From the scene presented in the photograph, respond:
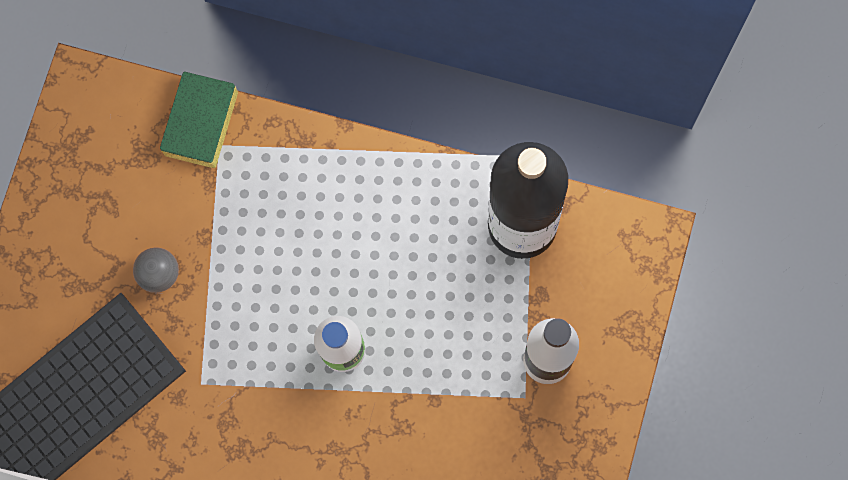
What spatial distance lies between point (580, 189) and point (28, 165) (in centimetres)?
71.2

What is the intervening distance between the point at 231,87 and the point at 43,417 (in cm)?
47.6

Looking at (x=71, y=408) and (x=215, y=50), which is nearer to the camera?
(x=71, y=408)

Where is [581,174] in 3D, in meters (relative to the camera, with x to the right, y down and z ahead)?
(0.269, -0.112, 2.697)

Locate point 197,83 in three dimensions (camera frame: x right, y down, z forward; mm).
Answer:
(-290, -200, 2019)

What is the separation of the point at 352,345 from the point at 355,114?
36.26 inches

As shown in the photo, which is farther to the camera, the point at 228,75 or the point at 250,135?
the point at 228,75

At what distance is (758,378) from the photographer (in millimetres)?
2615

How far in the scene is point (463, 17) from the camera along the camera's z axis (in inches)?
97.89

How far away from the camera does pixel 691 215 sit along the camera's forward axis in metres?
1.999

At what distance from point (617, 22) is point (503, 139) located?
1.457 ft

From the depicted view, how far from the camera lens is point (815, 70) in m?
2.724

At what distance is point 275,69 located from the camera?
2.751 meters

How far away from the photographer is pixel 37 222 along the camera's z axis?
6.631ft

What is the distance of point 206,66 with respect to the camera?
9.042ft

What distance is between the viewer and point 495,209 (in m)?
1.821

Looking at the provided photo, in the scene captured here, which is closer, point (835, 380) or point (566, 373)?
point (566, 373)

